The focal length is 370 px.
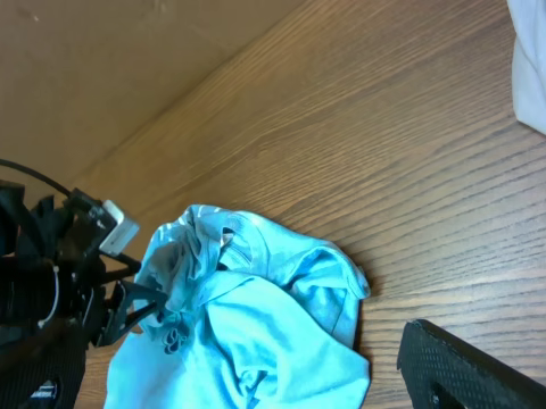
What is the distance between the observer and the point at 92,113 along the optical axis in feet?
1.907

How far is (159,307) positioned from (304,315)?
17.6 centimetres

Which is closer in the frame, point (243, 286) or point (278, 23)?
point (243, 286)

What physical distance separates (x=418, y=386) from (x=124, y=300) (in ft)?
1.034

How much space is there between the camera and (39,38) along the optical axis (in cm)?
42.6

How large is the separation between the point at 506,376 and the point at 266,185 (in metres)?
0.391

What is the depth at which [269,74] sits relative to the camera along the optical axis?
48.6cm

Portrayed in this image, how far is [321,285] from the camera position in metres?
0.353

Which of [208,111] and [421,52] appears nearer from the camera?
[421,52]

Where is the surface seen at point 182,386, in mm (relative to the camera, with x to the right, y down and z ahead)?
(-111, 223, 442)

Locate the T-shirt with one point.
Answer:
[246,331]

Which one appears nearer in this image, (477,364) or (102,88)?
(477,364)

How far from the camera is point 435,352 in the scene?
8.2 cm

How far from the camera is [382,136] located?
14.72 inches

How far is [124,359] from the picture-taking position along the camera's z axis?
52.6 cm

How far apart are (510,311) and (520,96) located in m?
0.165

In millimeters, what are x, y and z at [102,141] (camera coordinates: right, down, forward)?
(-319, -118, 664)

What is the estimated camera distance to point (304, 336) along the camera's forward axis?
0.331 m
